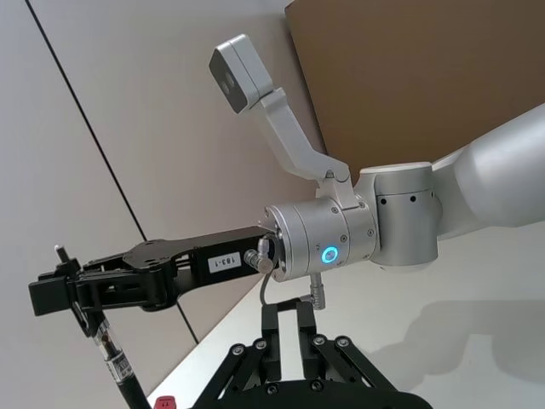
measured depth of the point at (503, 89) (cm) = 63.9
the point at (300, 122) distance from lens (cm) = 87.2
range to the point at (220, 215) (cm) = 60.9
